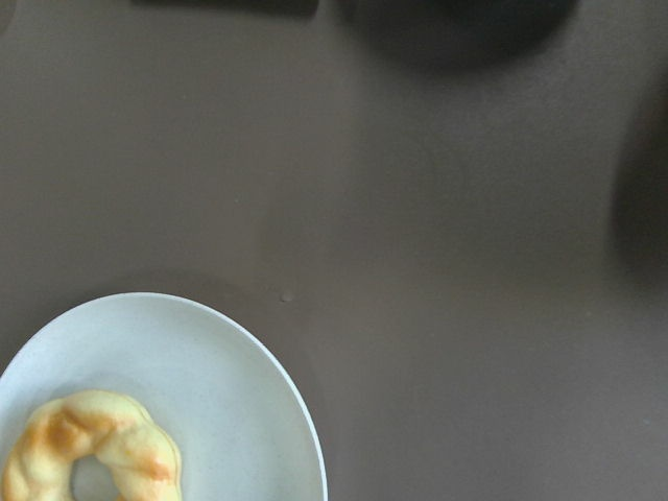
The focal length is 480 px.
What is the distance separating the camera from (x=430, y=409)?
9.73 inches

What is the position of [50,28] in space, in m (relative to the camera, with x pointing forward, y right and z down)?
(0.314, -0.186, -0.144)

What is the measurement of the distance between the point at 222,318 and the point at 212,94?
134mm

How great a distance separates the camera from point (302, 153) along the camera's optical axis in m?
0.27

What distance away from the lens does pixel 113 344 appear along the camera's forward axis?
0.893ft

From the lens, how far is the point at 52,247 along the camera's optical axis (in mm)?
300

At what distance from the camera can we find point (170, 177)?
0.29 meters

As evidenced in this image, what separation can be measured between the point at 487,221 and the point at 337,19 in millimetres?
143

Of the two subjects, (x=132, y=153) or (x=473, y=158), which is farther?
(x=132, y=153)

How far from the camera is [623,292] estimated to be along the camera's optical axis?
0.23m

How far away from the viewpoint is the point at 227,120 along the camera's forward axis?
284 millimetres

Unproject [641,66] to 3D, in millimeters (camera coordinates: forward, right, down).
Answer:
(242, 154, -92)

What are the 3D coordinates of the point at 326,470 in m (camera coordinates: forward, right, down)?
(0.255, -0.005, 0.117)

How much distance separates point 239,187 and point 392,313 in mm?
113

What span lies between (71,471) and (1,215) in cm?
16.6

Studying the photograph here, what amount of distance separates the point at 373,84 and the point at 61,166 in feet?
0.66

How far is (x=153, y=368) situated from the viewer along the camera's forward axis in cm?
27.1

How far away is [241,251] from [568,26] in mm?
212

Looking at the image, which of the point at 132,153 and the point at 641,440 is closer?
the point at 641,440

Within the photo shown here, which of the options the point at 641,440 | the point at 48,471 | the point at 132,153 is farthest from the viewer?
the point at 132,153

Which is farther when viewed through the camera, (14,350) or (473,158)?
(14,350)

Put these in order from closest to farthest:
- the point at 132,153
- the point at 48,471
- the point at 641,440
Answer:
1. the point at 641,440
2. the point at 48,471
3. the point at 132,153

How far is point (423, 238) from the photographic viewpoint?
0.26 m
